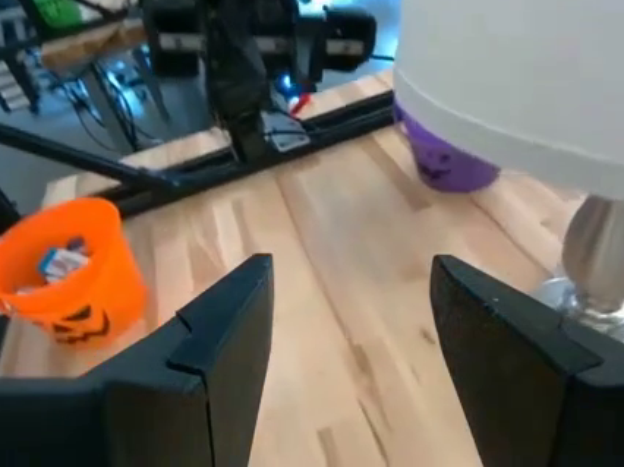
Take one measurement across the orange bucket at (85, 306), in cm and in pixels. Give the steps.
Physical span ≈ 16.4 cm
Edges: (36, 214), (84, 346)
Span in the image = √((84 − 36)² + (346 − 214)²) = 140 px
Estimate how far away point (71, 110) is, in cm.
312.8
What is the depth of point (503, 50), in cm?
17.5
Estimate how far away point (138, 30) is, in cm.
160.3
